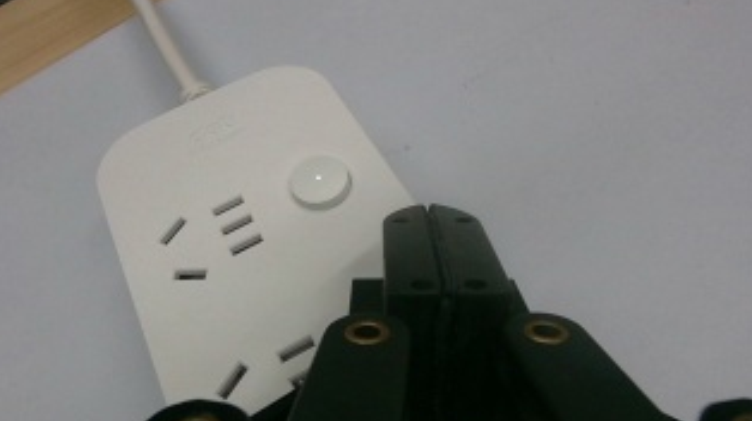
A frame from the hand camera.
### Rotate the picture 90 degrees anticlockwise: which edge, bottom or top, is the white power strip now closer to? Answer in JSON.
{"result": "bottom"}

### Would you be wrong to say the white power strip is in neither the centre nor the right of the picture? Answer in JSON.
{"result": "no"}

